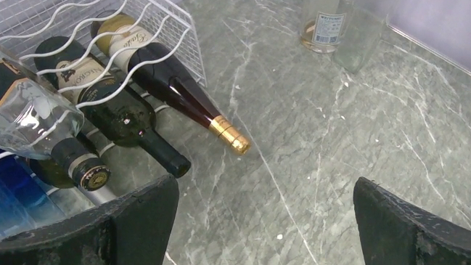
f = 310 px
Once the picture is rotated 180 degrees, which would have the larger top-origin y pixel value, the wine bottle seen at x=164, y=78 or the labelled bottle seen at x=29, y=120? -> the wine bottle
Should a hand pushing the labelled bottle seen at x=29, y=120 toward the gripper rest on its left side, camera's view? -> yes
From the viewpoint of someone looking back toward the camera, is the labelled bottle seen at x=29, y=120 left of the wine bottle seen at x=164, y=78? -> no
Which wording, closer to or farther from, turns 'the wine bottle seen at x=164, y=78 is ___ the lens than the labelled bottle seen at x=29, y=120' into a correct statement? -> farther from
To move the wine bottle seen at x=164, y=78 off the picture by the shortest route, should it be slid right or left? -> left
